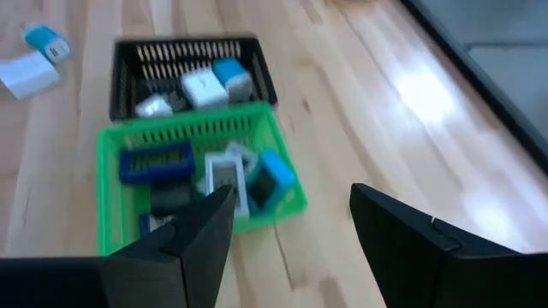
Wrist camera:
Is a left pan the correct fix for the green tray at (112,179) being off-centre? Answer in JSON. Answer: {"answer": "yes"}
If a marble started at the black tray at (124,81) and rolled straight toward the left edge of the photo, would it cross the photo's centre line? Answer in JSON. Answer: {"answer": "no"}
